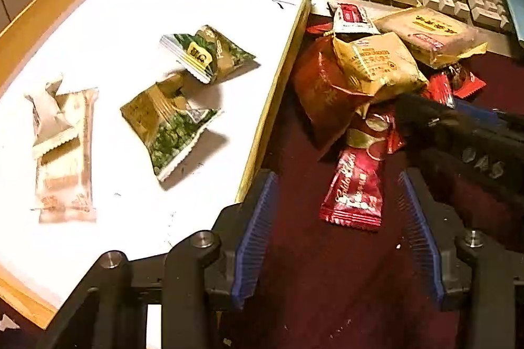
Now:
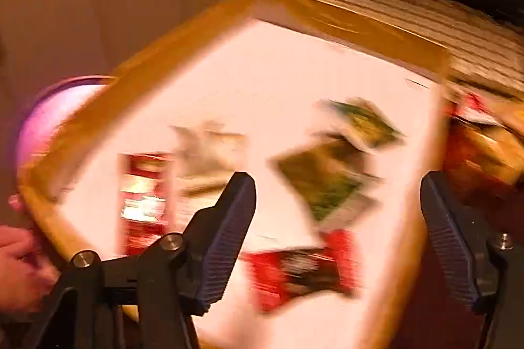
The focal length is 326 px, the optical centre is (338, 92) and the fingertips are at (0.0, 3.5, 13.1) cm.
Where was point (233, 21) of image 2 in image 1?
out of view
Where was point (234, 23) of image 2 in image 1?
out of view
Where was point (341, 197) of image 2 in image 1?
[180, 137]
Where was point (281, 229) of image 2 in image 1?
[126, 182]
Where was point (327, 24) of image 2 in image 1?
out of view
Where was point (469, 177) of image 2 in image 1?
[329, 95]
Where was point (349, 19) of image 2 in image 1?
out of view
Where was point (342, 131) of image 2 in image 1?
[186, 64]
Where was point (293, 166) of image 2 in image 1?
[134, 112]
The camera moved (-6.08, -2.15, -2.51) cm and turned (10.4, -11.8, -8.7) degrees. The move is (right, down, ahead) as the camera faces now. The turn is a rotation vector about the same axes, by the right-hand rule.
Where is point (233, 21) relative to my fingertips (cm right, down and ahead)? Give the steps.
Same point in image 1: out of view, so can't triangulate
Depth ≈ 33.6 cm
Right of the camera ≈ -11.4 cm
Down from the camera ≈ -7.8 cm
From the fingertips = (right, down, depth) - fingertips = (-11.4, -7.8, 33.6) - (0.0, 3.5, 13.1) = (-11.4, -11.3, 20.5) cm
Between the fingers? no
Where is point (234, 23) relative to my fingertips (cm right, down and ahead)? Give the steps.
Same point in image 1: out of view, so can't triangulate
Depth ≈ 33.7 cm
Right of the camera ≈ -11.4 cm
Down from the camera ≈ -7.5 cm
From the fingertips = (right, down, depth) - fingertips = (-11.4, -7.5, 33.7) - (0.0, 3.5, 13.1) = (-11.4, -11.0, 20.6) cm
Between the fingers? no
